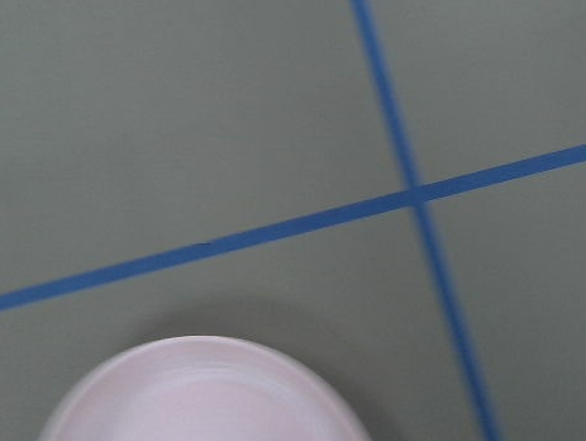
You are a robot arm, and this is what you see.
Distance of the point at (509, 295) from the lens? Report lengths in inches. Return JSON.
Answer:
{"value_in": 13.7}
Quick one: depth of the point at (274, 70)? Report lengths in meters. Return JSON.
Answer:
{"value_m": 0.378}
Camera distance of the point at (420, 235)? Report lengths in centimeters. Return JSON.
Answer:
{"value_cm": 35.9}
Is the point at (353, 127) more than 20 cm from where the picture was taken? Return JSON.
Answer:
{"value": true}
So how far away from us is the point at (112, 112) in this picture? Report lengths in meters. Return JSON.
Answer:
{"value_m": 0.390}
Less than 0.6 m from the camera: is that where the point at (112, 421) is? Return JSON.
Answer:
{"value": true}
